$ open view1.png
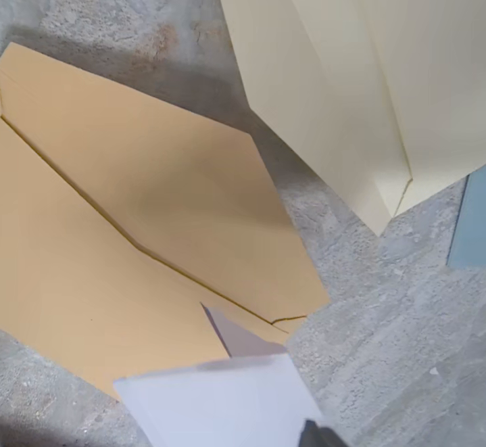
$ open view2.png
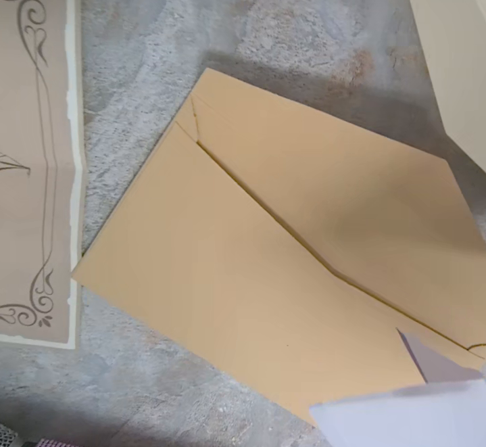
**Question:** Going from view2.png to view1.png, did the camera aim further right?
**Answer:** Yes

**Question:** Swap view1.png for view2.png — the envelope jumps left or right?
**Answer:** Right

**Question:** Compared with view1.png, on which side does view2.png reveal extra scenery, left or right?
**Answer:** Left

